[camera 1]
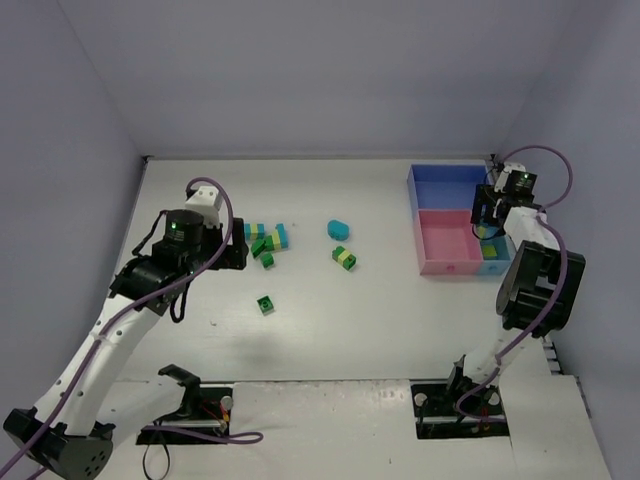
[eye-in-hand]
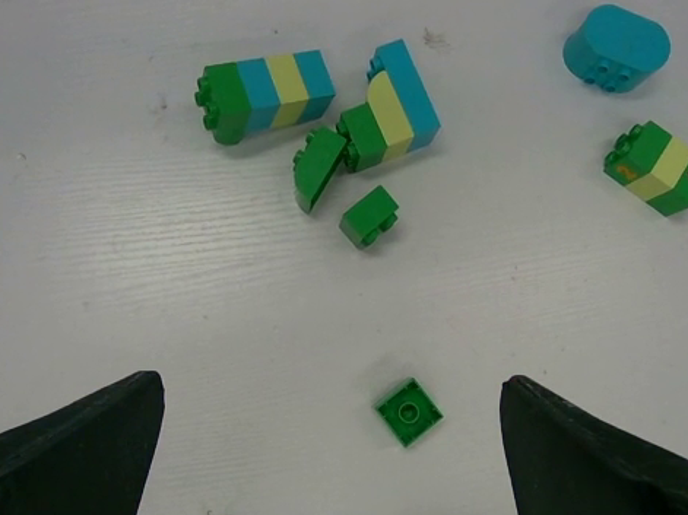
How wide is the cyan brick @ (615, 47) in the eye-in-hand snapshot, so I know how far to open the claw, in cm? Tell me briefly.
Around 5.7 cm across.
